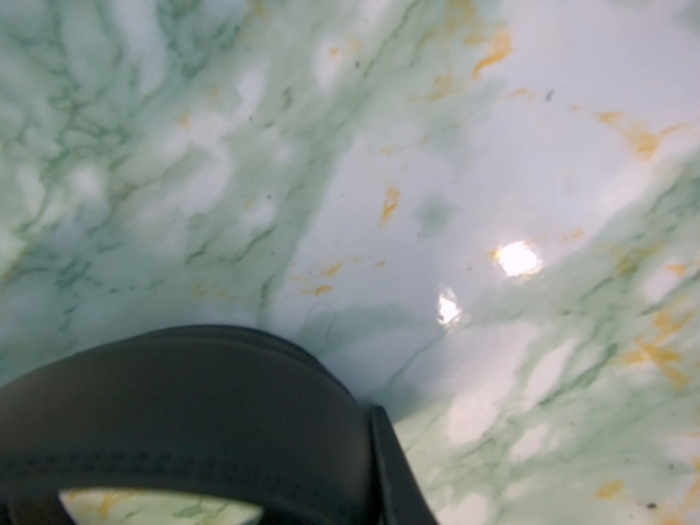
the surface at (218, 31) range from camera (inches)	2.6
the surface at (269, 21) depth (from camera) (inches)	2.6
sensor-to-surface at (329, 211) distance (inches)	3.1
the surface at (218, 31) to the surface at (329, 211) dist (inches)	1.8
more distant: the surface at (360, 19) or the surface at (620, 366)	surface at (620, 366)
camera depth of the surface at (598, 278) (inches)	3.3
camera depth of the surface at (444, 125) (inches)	2.8
